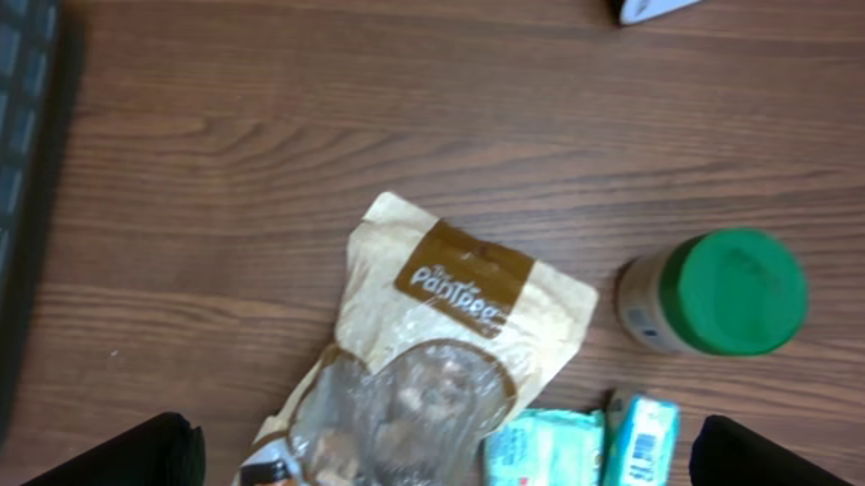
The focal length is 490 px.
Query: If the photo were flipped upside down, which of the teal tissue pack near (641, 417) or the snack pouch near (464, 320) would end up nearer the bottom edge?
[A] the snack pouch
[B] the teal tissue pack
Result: A
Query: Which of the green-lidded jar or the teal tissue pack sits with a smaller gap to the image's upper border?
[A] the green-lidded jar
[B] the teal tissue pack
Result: A
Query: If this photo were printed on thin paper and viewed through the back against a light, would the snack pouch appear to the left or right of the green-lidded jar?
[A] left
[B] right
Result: B
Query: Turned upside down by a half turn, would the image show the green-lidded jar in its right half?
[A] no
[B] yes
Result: A
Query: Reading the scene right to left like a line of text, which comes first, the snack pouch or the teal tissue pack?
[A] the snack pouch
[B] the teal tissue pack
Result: B
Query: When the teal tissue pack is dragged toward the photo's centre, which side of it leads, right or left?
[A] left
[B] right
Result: A
